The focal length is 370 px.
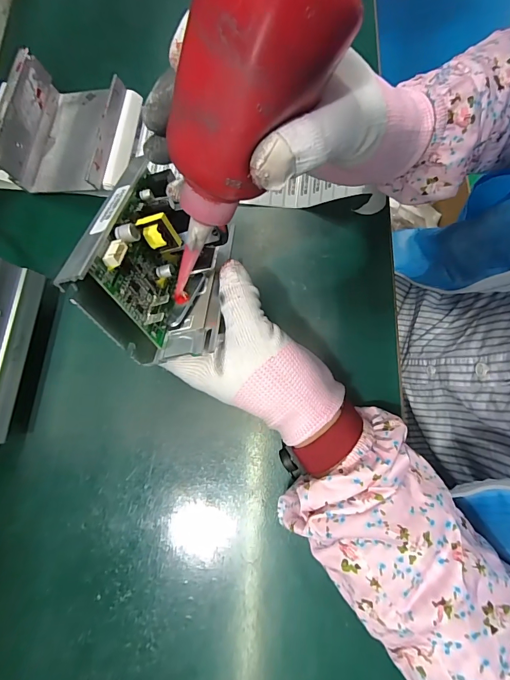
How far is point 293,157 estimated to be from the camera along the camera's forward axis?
161 mm

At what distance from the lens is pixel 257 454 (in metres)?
0.30

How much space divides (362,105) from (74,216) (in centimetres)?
28.0

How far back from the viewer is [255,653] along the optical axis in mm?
266

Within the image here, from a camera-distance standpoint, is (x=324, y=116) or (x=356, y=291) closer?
(x=324, y=116)

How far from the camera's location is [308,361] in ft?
0.76

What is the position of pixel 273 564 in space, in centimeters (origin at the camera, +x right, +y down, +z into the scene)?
(1.5, 16.1, 27.7)

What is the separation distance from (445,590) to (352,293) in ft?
0.69

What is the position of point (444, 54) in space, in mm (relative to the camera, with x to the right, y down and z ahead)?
(1104, -1655, 1963)

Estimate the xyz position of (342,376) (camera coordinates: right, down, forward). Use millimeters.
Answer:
(73, 29, 299)

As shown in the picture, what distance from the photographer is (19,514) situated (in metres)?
0.30

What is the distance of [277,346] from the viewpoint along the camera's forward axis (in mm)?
224

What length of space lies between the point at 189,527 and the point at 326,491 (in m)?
0.13

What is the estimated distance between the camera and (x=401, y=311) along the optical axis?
1.511ft

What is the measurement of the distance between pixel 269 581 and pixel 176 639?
74 millimetres

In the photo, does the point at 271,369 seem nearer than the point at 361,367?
Yes

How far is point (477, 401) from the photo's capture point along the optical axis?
0.29 m

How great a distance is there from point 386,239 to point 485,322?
4.26 inches

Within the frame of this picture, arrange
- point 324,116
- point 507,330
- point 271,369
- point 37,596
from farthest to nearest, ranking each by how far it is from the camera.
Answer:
1. point 37,596
2. point 507,330
3. point 271,369
4. point 324,116

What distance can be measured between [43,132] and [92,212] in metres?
0.10

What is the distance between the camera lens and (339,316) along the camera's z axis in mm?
309

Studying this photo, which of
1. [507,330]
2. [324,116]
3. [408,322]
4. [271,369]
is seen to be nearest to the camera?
[324,116]

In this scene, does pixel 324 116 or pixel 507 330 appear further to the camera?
pixel 507 330
